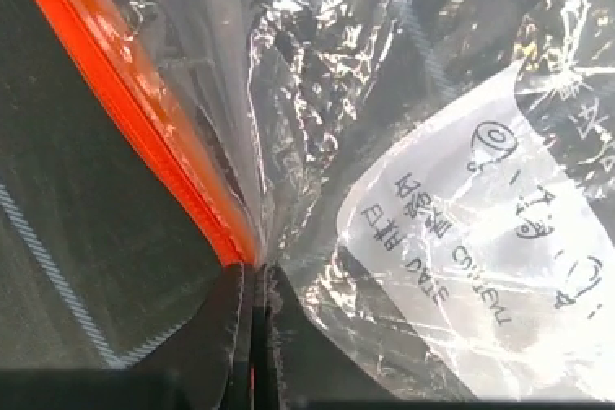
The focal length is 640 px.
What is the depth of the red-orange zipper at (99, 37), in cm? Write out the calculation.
Actual size ≈ 1.4 cm
Endpoints: (71, 56), (123, 22)
Apparent size = sqrt((123 - 71)^2 + (56 - 22)^2) = 62 px
Distance = focal length * actual size / apparent size = 640 * 1.4 / 62 = 14.5 cm
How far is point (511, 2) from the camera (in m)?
0.15
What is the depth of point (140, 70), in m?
0.14
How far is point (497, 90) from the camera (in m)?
0.15
